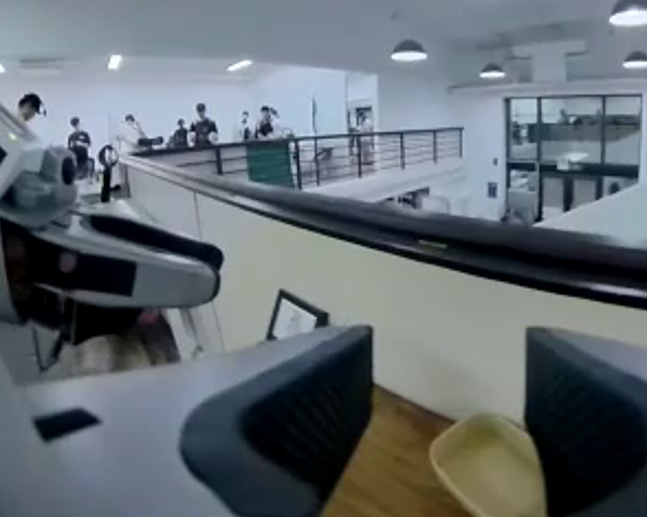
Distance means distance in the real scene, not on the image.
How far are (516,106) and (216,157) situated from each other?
523.0cm

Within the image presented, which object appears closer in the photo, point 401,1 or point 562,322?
point 562,322

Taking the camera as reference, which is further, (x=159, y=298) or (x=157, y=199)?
(x=157, y=199)

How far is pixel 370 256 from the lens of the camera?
514mm

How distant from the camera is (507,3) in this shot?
10.125 ft

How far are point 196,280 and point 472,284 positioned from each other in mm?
310

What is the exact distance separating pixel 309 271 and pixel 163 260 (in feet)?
1.582

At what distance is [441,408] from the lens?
496mm

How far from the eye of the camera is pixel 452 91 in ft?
18.419

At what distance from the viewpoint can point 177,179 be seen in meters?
1.303

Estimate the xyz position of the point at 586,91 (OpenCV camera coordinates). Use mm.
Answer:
(4290, -2685, 3861)

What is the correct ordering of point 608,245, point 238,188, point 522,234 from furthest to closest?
1. point 238,188
2. point 522,234
3. point 608,245

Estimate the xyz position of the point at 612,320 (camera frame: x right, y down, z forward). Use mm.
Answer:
(277, 83, 258)

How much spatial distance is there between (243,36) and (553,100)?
521.1 cm

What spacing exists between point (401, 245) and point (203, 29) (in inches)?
182.81

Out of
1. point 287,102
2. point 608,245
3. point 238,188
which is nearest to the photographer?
point 608,245

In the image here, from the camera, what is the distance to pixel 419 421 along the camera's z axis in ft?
1.640

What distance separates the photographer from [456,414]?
474mm

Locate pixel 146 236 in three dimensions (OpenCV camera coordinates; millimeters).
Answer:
(-130, -11, 253)

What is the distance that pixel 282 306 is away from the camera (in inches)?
29.35

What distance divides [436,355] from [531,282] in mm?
193

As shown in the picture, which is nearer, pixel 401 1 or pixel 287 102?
pixel 401 1

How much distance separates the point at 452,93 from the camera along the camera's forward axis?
5.649 m
